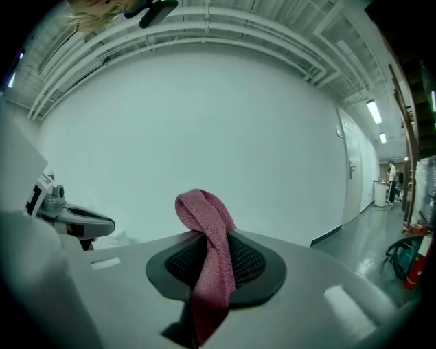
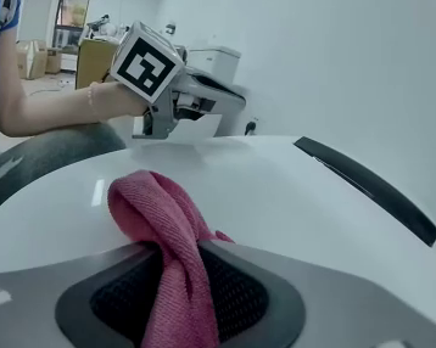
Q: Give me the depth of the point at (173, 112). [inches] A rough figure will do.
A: ~9 in
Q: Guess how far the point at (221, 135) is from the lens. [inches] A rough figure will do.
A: ~40 in
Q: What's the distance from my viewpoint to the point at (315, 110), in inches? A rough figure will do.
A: ~22 in
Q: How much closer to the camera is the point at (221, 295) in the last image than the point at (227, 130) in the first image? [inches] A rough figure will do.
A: 27 in
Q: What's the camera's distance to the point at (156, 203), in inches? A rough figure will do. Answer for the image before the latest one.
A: ~27 in
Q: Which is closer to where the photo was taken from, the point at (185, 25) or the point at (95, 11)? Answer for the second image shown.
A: the point at (185, 25)
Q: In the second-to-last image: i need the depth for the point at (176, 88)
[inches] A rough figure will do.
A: ~29 in
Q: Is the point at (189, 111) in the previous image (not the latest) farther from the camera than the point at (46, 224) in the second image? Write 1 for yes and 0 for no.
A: 1
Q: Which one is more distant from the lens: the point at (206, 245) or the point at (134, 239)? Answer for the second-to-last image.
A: the point at (134, 239)
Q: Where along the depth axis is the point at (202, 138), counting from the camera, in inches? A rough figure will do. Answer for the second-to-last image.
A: ~29 in
